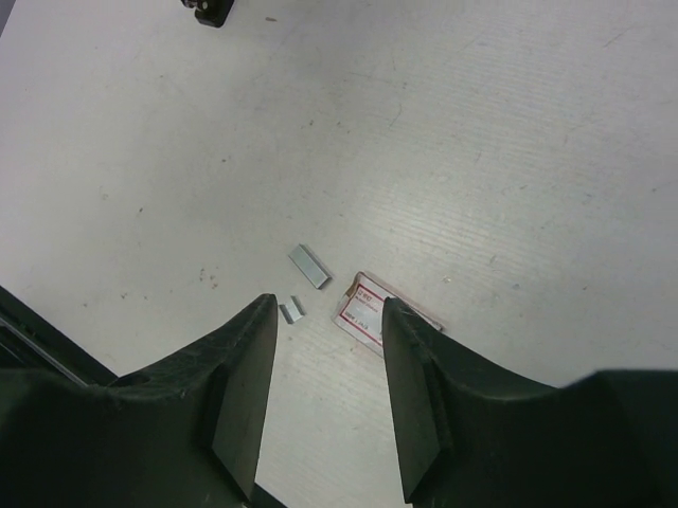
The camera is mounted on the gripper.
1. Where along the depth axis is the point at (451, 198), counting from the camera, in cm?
28.3
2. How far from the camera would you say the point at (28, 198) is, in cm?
45.2
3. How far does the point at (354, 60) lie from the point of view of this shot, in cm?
32.7
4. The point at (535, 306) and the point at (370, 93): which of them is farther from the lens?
point at (370, 93)
